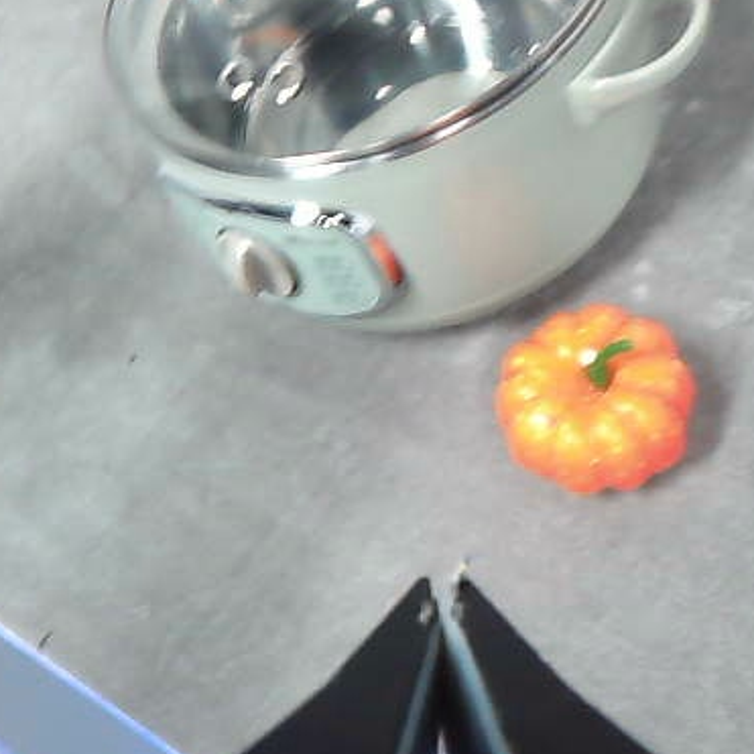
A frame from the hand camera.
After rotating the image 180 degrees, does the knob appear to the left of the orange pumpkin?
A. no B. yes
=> A
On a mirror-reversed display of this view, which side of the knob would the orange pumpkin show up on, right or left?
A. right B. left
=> B
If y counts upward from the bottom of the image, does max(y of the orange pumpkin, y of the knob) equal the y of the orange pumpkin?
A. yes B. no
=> B
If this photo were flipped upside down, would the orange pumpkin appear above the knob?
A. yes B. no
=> A
